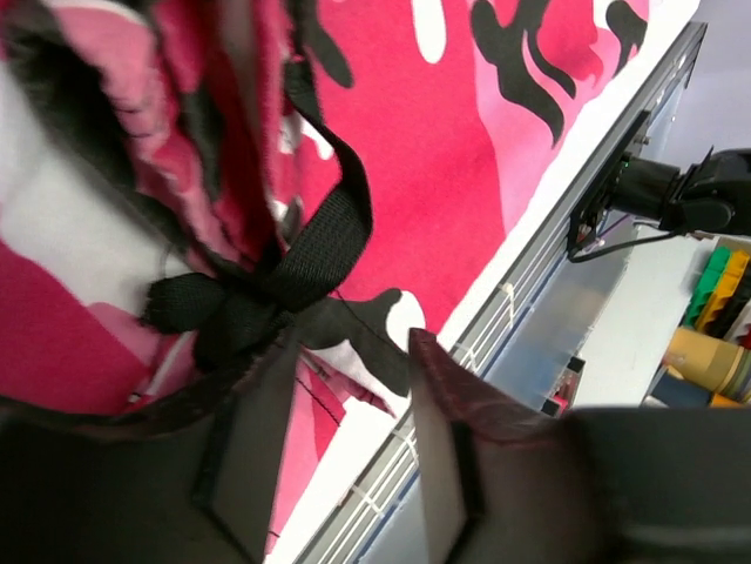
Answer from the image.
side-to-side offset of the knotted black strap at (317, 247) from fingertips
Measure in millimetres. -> left 8 millimeters
